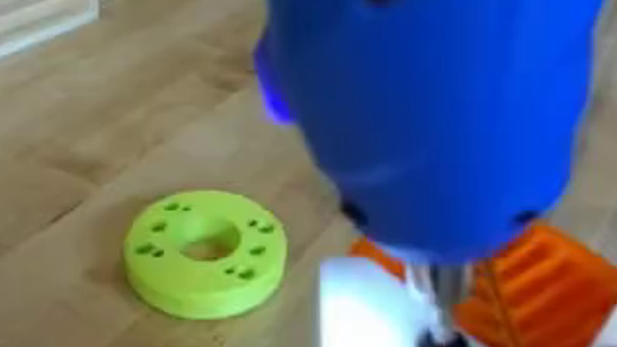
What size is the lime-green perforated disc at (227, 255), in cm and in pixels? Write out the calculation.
Physical size ≈ 8.8 cm
Opposite edges: (123, 255), (286, 255)
Size in pixels = 286 - 123 = 163 px
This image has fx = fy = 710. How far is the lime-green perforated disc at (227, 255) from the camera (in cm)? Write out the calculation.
Depth = focal length * physical size / size in pixels = 710 * 8.8 / 163 = 38.3 cm
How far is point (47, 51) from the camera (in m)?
0.605
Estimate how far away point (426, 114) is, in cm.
9.7
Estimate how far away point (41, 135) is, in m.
0.505
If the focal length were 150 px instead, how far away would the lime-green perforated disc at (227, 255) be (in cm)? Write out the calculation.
Depth = focal length * physical size / size in pixels = 150 * 8.8 / 163 = 8.1 cm
